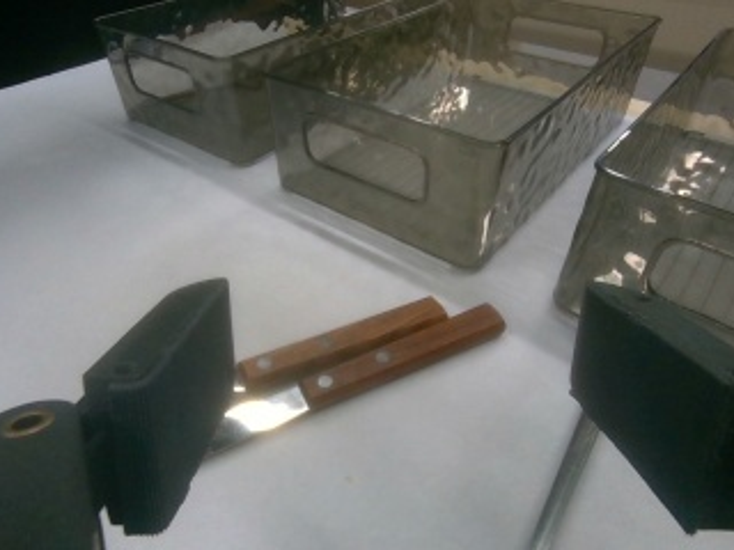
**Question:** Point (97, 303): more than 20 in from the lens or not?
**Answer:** No.

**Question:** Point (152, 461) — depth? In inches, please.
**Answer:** About 2.6 in.

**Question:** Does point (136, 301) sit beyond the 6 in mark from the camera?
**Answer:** Yes.

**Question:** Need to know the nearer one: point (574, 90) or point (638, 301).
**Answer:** Point (638, 301).

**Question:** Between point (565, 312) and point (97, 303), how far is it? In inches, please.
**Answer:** About 9.3 in.

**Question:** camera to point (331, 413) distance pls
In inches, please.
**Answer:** About 8.1 in.

